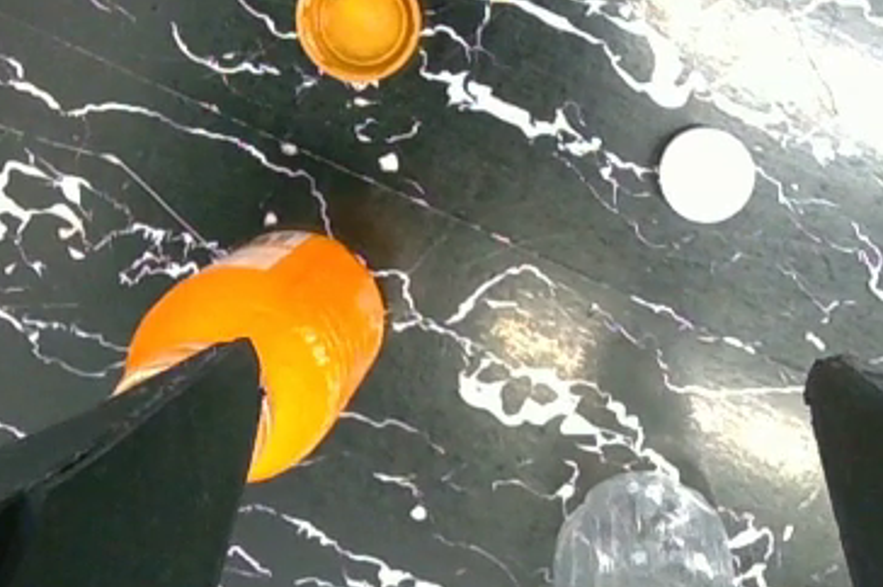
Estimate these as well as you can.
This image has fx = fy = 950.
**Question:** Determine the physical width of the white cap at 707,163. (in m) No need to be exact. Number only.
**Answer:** 0.03

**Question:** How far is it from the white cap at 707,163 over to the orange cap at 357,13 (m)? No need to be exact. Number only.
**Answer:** 0.13

